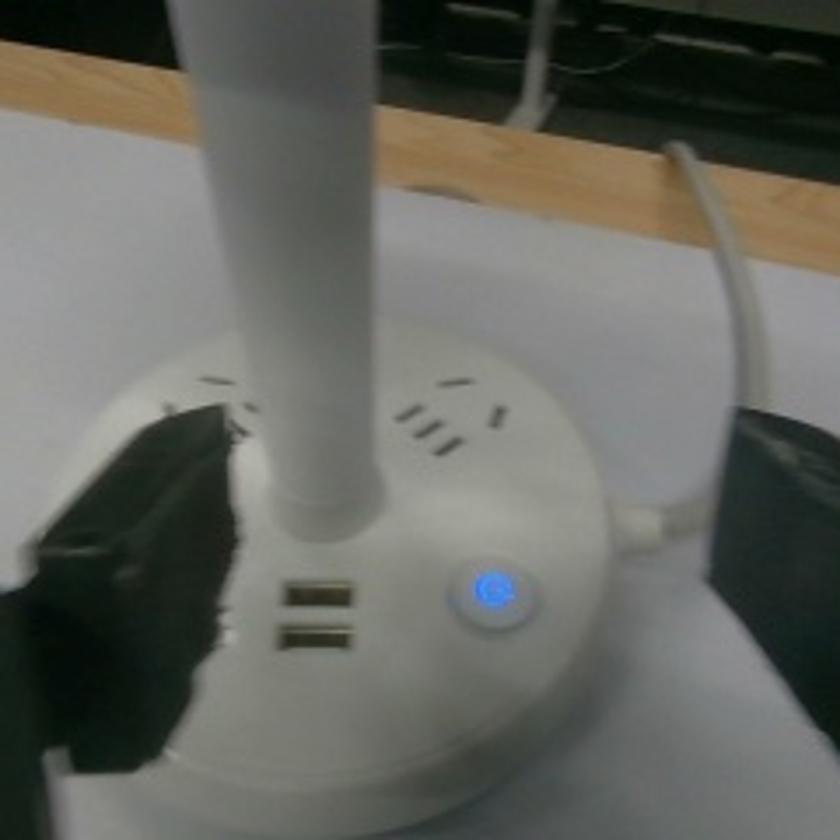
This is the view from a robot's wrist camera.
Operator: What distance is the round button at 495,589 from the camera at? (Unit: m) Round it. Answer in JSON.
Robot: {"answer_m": 0.14}
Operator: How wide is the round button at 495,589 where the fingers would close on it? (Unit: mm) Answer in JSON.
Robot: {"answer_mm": 16}
